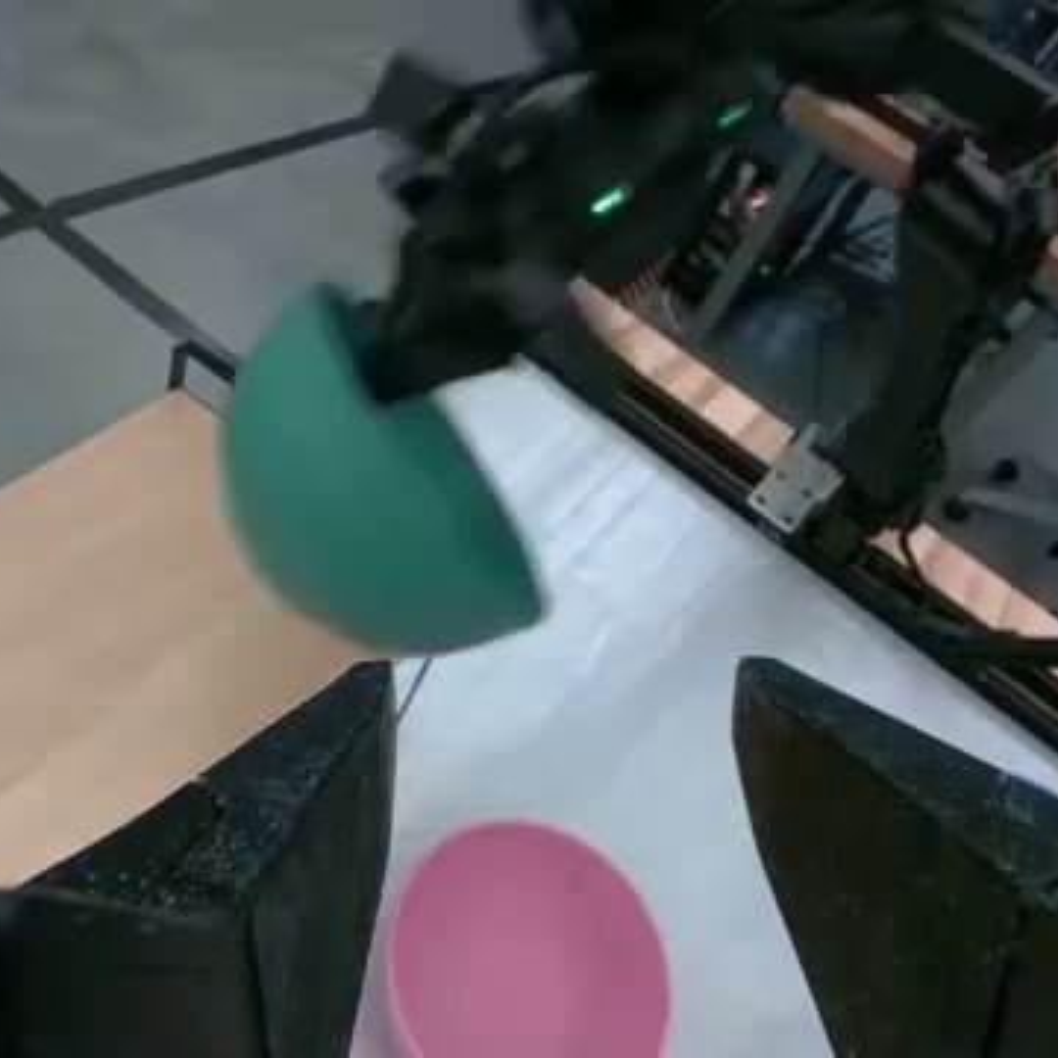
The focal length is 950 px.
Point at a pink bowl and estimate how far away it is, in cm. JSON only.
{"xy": [524, 971], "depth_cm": 51.9}
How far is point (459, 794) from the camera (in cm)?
60.5
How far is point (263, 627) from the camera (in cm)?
43.8
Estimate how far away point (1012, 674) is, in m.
0.832
